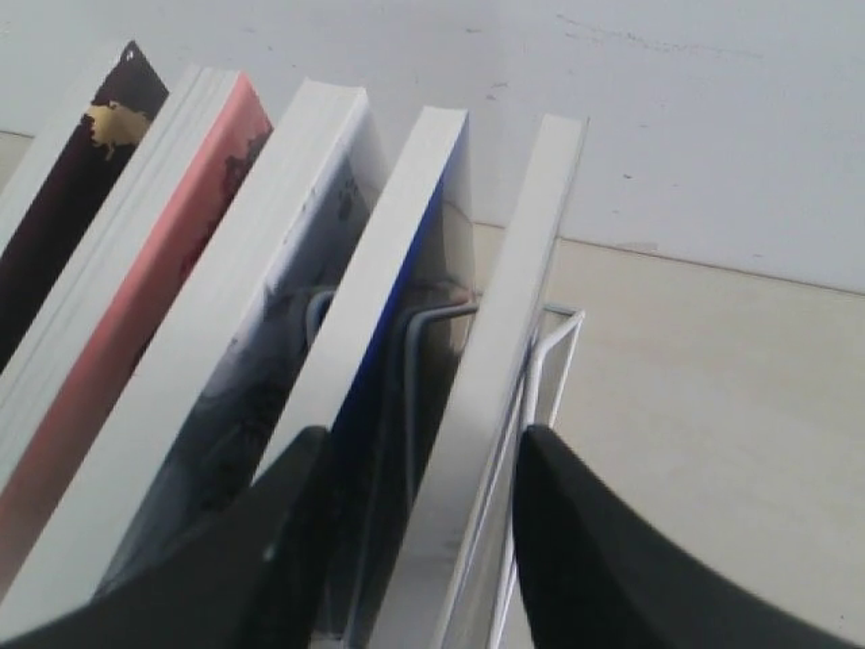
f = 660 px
The TCP reaches the book at pixel (73, 364) after a tool-frame translation of 8.0 centimetres to the left, 0.4 centimetres up and 3.8 centimetres forward.
